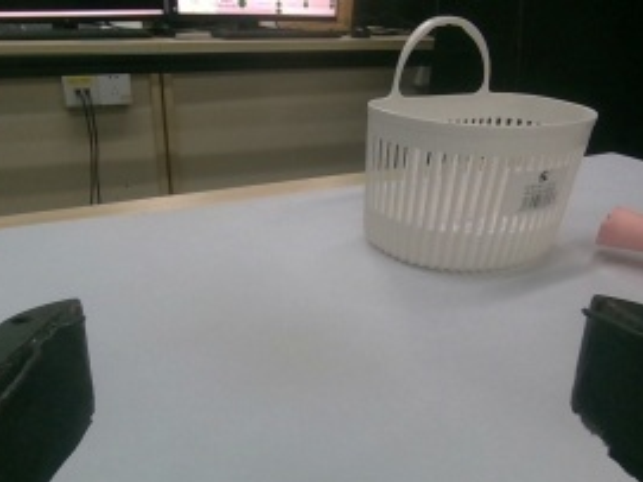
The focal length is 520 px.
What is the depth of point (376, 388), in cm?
24.7
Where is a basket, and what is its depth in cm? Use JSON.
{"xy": [473, 153], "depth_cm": 30.7}
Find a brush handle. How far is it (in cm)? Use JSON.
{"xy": [629, 231], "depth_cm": 35.9}
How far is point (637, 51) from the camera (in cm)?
104.4
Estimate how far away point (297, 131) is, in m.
1.658
